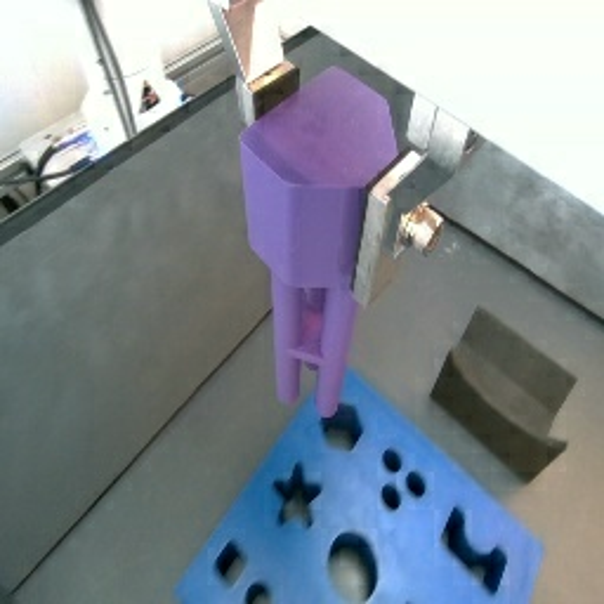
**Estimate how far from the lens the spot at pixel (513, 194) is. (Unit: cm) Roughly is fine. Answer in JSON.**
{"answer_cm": 54}

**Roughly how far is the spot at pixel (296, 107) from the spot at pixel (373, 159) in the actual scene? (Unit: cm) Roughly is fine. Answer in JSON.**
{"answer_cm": 3}

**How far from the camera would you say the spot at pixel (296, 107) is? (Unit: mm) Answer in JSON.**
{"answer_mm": 143}

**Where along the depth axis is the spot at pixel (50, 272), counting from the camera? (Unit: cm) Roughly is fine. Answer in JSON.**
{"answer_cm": 36}

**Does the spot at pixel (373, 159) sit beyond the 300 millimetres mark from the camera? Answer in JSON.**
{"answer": false}

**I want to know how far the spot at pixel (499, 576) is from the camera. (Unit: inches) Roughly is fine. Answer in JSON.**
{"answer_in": 12}

